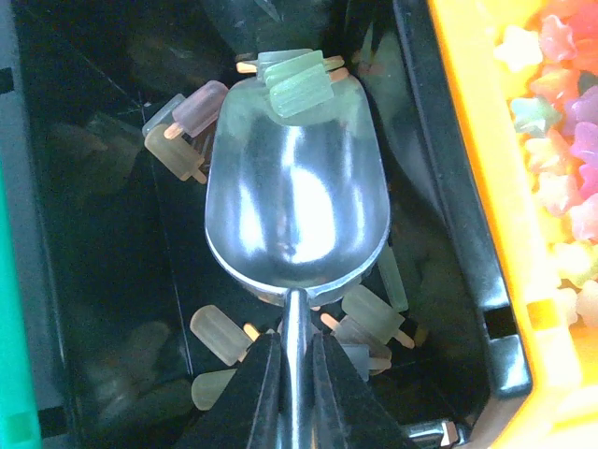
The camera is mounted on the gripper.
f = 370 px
**Between the black bin at pixel <103, 243> and the silver metal scoop at pixel <299, 210>, what's the distance in cm? Just the number.**
6.8

**Report the point-to-point distance between pixel <367, 313> and pixel <124, 267>. Give it in cm. Just the number.**
9.9

**Need depth of pixel <124, 267> from the camera. Give it in cm. Just the number.**
13.1

**Between pixel <227, 341> and the silver metal scoop at pixel <299, 210>, which is nearer the lens?**
silver metal scoop at pixel <299, 210>

**Camera distance of the black bin at pixel <103, 243> in cm? Just the number.**
12.3

**Looking at this photo, what's the depth of pixel <367, 313> in cm? Just the number.**
15.8

**Quick one: depth of pixel <472, 66> in cm? Just the number.**
9.1

**I'm trying to figure out if pixel <441, 211> or pixel <380, 122> is closer to the camera. Which?**
pixel <441, 211>

